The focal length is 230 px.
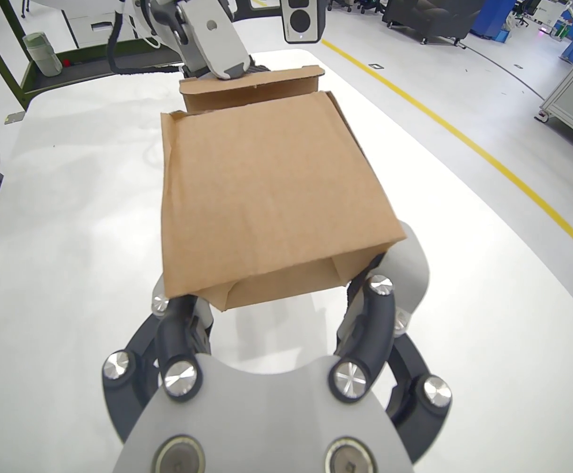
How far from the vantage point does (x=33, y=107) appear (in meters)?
0.340

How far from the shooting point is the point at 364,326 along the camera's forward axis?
0.072 m

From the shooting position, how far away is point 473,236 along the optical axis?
0.890 feet

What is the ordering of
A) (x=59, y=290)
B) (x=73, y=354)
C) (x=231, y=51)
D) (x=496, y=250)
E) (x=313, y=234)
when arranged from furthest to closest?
(x=496, y=250) > (x=59, y=290) > (x=73, y=354) > (x=231, y=51) > (x=313, y=234)

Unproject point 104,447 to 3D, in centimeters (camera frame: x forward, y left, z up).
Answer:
(14.7, 13.1, -15.3)

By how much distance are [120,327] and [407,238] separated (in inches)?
9.07

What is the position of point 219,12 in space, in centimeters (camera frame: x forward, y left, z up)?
(11.0, 3.7, 12.3)

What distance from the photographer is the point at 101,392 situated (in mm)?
163

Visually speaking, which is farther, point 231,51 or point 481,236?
point 481,236

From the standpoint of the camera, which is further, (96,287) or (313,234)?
(96,287)

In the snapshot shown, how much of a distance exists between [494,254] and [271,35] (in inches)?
101.17

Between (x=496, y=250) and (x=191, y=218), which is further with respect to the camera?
(x=496, y=250)

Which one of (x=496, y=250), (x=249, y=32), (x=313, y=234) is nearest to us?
(x=313, y=234)

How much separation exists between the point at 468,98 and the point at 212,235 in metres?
2.838

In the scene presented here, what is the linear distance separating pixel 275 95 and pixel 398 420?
0.526 ft

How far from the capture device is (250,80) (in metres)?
0.119

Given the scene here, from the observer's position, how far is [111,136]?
312 mm

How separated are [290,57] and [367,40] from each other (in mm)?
3093

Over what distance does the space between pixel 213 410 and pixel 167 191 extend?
74mm

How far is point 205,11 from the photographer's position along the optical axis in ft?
0.357

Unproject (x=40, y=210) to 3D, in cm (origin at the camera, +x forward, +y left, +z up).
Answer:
(23.8, 29.4, 3.1)

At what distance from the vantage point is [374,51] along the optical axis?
241.7 centimetres

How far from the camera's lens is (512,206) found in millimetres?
1255
